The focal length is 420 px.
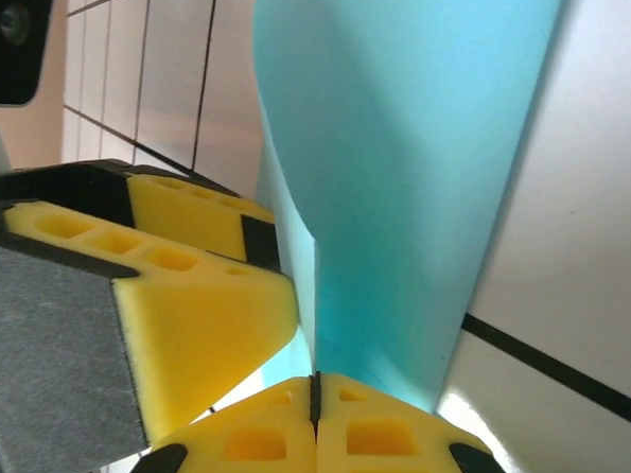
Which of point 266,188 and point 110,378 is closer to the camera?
point 110,378

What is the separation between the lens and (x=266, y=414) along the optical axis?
72 mm

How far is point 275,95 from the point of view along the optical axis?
0.152 metres

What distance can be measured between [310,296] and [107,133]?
0.311 m

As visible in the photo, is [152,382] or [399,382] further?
[399,382]

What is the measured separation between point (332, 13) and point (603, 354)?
0.114m

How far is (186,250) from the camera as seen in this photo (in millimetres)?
94

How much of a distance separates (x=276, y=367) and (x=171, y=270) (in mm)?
72

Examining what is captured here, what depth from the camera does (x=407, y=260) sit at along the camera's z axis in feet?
0.349

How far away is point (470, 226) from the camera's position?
93 millimetres

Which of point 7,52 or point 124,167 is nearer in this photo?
point 7,52

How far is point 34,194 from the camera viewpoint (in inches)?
4.79

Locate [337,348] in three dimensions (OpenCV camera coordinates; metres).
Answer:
(0.007, 0.034, 0.127)

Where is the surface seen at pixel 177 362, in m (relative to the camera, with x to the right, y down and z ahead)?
(-0.027, 0.024, 0.079)

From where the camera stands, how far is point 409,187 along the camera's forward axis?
106 mm

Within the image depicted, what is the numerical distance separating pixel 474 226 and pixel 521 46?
0.037 m

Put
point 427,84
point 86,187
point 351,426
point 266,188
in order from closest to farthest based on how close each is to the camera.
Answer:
point 351,426, point 427,84, point 86,187, point 266,188

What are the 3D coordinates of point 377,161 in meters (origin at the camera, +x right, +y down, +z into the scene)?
(0.017, -0.020, 0.114)

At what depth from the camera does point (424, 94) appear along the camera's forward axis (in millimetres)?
102

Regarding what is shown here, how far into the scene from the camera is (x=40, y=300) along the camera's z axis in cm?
7.3

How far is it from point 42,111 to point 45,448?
0.576 metres

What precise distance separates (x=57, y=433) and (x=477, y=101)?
0.110 m

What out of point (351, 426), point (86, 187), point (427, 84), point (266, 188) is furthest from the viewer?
point (266, 188)
